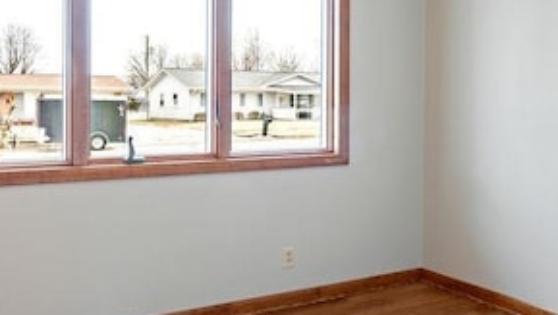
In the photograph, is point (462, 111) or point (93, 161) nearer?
point (93, 161)

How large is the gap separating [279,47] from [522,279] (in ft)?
6.51

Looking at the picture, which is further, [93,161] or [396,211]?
[396,211]

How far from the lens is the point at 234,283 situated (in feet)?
11.6

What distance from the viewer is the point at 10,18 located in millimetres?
2911

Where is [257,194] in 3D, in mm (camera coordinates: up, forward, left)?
(-210, 3602, 129)

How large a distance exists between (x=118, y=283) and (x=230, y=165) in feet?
2.85

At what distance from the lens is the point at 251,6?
362cm

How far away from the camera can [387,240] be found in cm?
413

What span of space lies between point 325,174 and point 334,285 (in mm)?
699

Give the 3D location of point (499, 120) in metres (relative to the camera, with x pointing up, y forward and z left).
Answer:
(0.23, 3.73, -1.34)

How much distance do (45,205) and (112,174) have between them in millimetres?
359

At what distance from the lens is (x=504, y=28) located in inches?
143

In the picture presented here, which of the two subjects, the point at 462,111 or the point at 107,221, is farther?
the point at 462,111

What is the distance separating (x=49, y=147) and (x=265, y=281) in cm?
146

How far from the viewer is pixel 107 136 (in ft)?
10.6

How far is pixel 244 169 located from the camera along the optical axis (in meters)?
3.53

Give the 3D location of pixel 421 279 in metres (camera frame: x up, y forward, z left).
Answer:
(-0.83, 4.29, -0.98)

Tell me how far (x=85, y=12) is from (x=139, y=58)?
38 centimetres

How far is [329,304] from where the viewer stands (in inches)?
149

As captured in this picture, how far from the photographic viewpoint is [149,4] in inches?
129
